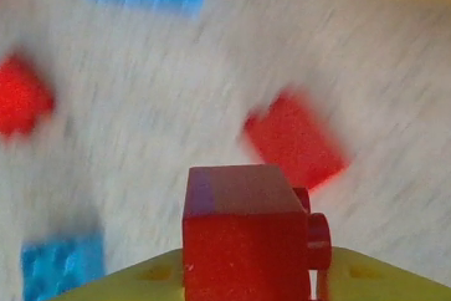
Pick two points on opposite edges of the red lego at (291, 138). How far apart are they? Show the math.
Real size ≈ 3.8 cm
Edges: (270, 107), (321, 183)
Apparent size = √((321 − 270)² + (183 − 107)²) = 92 px
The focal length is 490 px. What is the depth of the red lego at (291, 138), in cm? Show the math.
Distance = focal length × real size ÷ apparent size = 490 × 3.8 ÷ 92 = 20.2 cm
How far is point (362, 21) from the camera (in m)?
0.22
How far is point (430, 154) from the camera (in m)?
0.20
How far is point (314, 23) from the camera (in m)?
0.22
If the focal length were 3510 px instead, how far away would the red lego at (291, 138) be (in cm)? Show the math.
Distance = focal length × real size ÷ apparent size = 3510 × 3.8 ÷ 92 = 145.0 cm
